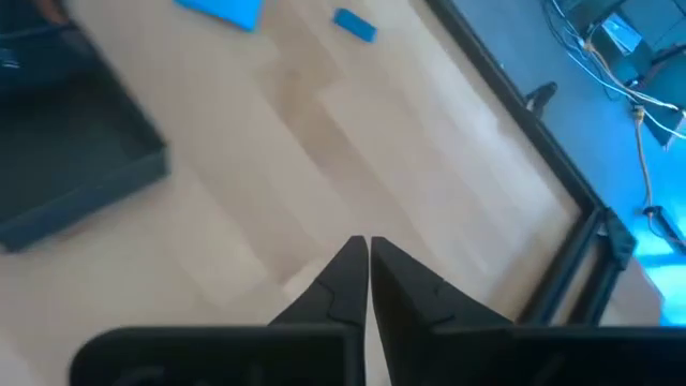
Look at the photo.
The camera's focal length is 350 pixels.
For the spot at pixel [87, 129] and the spot at pixel [515, 109], which is farther from the camera?
The spot at pixel [515, 109], by depth.
At what distance from the camera does the spot at pixel [330, 308] appear? (Unit: millimeters)
The spot at pixel [330, 308] sits about 61 mm away.
Which has more distance from the camera: the spot at pixel [518, 20] or the spot at pixel [576, 294]?
The spot at pixel [518, 20] sits farther back.
Tell me how much more distant the spot at pixel [490, 191] is than the spot at pixel [244, 312]. (Unit: millimeters)
Something like 151 mm.
